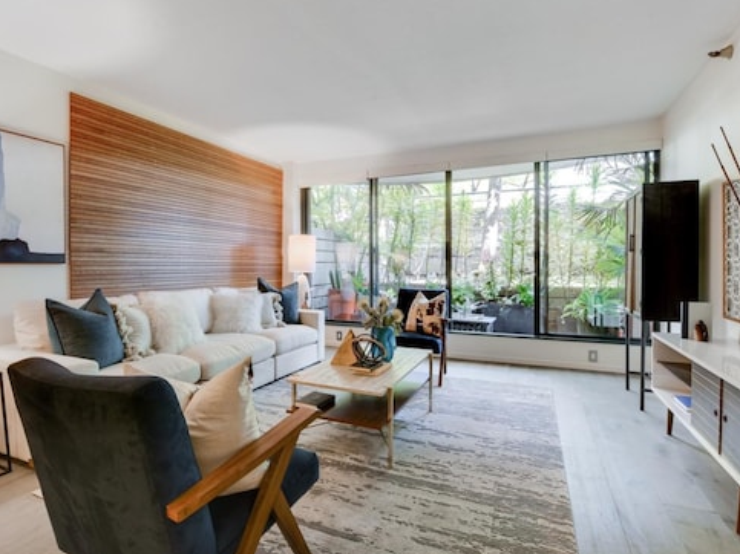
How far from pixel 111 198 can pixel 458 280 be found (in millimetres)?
3739

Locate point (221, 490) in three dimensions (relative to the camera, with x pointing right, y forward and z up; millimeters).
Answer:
(-376, 1070, -535)

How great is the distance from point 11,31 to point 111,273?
1739 millimetres

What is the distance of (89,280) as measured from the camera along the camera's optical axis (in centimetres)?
316

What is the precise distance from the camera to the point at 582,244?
4732mm

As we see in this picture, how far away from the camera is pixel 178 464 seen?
103cm

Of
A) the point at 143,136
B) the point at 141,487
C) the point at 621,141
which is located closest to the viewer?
the point at 141,487

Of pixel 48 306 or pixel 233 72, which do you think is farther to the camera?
pixel 233 72

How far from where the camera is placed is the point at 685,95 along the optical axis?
365cm

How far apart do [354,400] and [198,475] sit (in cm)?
208

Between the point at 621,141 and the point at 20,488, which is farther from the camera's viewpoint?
the point at 621,141

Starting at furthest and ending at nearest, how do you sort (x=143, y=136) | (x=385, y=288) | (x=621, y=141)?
(x=385, y=288), (x=621, y=141), (x=143, y=136)

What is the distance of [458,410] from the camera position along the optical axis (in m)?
3.36

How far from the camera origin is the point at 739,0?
7.97ft

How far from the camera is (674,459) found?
2680 mm

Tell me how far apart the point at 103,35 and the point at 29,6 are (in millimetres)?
385

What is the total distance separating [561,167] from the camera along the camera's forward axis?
15.8ft

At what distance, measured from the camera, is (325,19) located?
239 centimetres

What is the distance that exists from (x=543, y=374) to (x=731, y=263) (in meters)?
1.98

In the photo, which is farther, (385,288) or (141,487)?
(385,288)

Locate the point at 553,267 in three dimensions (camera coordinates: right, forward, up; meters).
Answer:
(1.93, 4.85, 0.11)

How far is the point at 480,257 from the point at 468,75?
2357mm

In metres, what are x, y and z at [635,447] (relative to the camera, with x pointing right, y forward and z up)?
(1.59, 2.83, -1.03)
